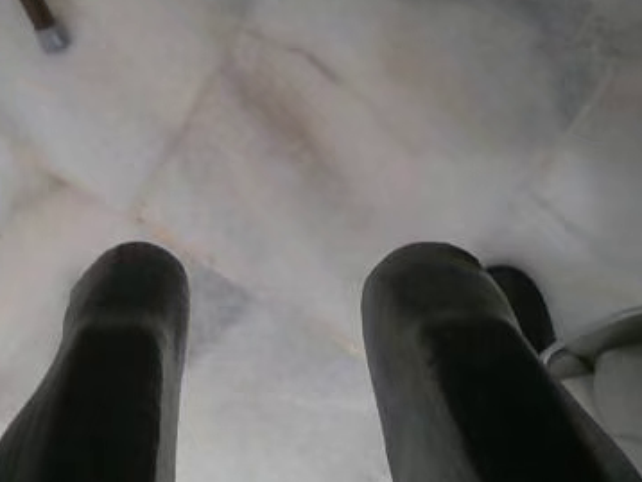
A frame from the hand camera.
[request] marble floor visible?
[reply] yes
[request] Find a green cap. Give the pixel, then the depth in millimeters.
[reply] not in frame
